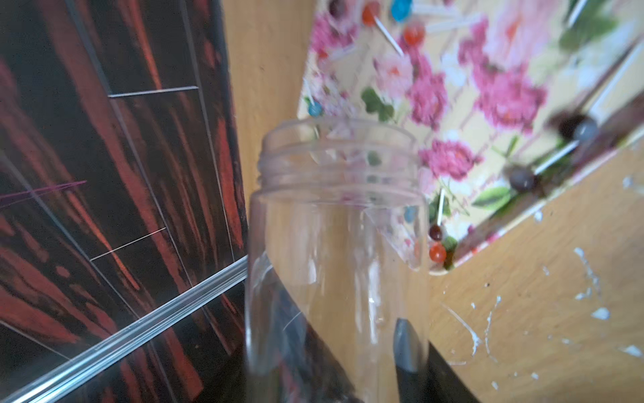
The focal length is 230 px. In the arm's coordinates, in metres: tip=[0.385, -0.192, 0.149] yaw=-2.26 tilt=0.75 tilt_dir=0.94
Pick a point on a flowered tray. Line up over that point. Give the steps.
Flowered tray: pixel (479, 90)
Where the gripper would land: (446, 206)
Gap right in the picture ≈ 0.003 m
Gap up in the picture ≈ 0.080 m
Picture right, in the arm's axes = (cos(yaw), sin(yaw)) = (cos(-2.26), sin(-2.26)) = (-0.636, -0.772)
Picture up, in the arm's axes = (-sin(yaw), cos(yaw)) = (0.772, -0.636)
Move = gap right * picture right + gap up * picture up = 0.003 * (-0.636, -0.772) + 0.080 * (0.772, -0.636) = (0.060, -0.053) m
Target = tip + move = (0.385, -0.192) + (0.060, -0.053) = (0.445, -0.245) m
Length of the move = sqrt(0.060^2 + (-0.053)^2) = 0.080 m
Lined up to begin with (within 0.02 m)? 0.080 >= 0.02, so no
